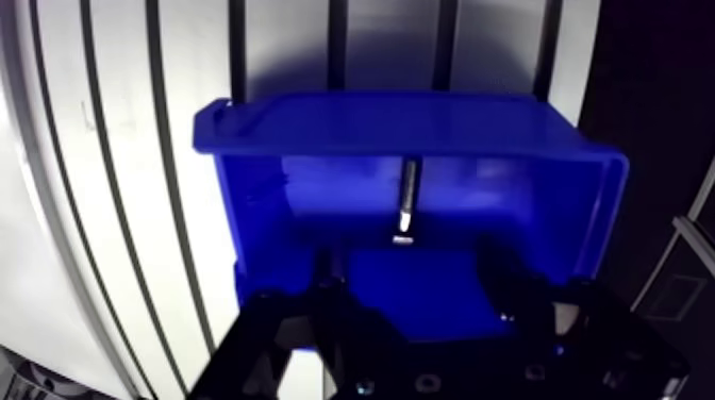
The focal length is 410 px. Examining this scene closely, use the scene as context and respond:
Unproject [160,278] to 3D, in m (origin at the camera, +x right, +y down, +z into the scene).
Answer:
(-0.136, 0.055, 0.281)

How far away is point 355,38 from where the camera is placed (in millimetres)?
179

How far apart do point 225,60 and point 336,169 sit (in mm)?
81

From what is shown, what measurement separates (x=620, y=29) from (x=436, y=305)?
1125mm

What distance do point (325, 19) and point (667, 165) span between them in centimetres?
139.9

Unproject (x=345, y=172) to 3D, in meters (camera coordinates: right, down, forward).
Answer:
(0.002, -0.016, 0.212)

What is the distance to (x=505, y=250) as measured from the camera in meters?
0.15

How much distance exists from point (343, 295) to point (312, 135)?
54 millimetres

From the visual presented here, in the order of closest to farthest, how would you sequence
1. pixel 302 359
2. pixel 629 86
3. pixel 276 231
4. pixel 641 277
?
pixel 276 231
pixel 302 359
pixel 629 86
pixel 641 277

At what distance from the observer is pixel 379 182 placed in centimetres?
21.2

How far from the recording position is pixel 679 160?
1.02m

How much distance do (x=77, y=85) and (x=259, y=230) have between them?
0.15 metres

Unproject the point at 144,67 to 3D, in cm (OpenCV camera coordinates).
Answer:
(-11.0, -7.6, 19.9)

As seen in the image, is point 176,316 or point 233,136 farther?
point 176,316

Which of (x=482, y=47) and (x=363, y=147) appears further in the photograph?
(x=482, y=47)

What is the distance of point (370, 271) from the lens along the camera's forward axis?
0.21m

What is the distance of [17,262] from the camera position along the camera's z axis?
29.7 centimetres

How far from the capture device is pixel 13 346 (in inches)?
15.67

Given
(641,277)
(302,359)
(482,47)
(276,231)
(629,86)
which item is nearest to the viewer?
(482,47)

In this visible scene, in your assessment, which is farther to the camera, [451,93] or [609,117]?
[609,117]

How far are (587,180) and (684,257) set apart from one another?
1.70m

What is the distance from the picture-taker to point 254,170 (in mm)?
199

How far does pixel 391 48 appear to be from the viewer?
0.18 meters
